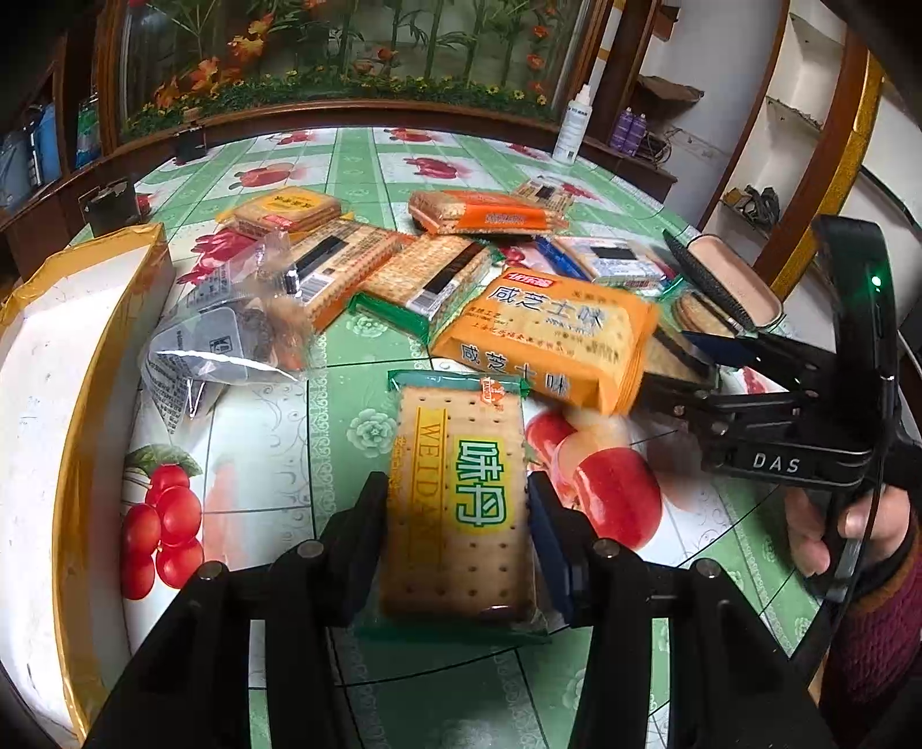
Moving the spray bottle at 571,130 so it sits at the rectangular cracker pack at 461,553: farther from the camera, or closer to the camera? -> closer
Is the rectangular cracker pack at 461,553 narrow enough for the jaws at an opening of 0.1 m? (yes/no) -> yes
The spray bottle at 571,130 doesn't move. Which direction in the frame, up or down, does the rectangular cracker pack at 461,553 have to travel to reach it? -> up
